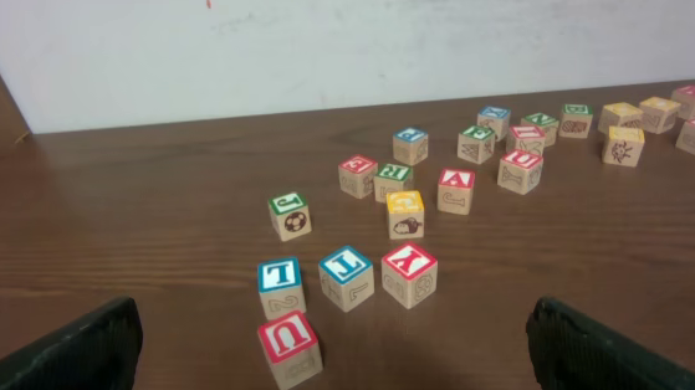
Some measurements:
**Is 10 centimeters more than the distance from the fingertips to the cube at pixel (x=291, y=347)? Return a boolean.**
false

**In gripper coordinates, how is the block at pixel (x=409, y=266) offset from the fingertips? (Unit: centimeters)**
right 5.6 centimeters, then down 10.9 centimeters, then forward 15.9 centimeters

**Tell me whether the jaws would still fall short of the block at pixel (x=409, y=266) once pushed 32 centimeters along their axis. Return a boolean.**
false

